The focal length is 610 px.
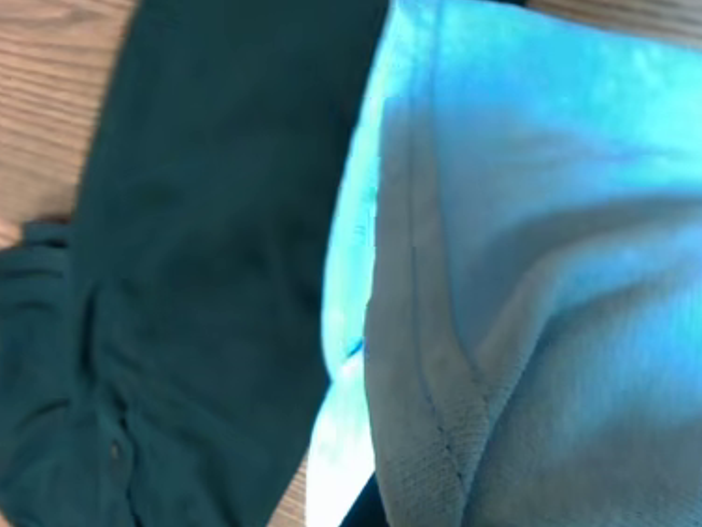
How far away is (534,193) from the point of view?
0.633 ft

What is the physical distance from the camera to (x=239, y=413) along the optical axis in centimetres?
30.1

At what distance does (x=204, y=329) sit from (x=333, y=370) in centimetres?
6.2

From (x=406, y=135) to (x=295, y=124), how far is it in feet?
0.178

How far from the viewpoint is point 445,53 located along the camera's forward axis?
0.714 ft

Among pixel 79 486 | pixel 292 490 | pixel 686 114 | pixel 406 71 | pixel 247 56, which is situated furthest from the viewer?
pixel 79 486

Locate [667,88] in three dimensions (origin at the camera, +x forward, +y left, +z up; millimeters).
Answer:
(195, -108, 60)

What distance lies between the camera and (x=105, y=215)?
0.961 feet

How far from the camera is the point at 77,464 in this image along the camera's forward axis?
0.360 m

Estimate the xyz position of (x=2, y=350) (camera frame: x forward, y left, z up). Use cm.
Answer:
(34.8, 18.3, -4.6)

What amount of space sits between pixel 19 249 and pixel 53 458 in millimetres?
124

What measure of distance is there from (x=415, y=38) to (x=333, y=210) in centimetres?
7.5

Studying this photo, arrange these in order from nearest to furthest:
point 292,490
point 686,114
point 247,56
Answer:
point 686,114 → point 247,56 → point 292,490

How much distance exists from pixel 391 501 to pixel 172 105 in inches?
9.29

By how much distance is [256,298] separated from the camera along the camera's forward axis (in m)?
0.277

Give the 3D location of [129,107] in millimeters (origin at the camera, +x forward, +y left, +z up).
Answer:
(280, 96, 69)

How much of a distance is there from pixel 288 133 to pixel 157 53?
6.8 centimetres

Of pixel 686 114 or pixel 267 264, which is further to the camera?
pixel 267 264

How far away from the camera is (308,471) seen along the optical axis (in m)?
0.311

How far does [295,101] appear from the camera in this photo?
25.0 cm

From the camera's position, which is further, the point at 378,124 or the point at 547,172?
the point at 378,124

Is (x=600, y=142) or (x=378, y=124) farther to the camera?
(x=378, y=124)

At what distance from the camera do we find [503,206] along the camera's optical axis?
0.192 metres
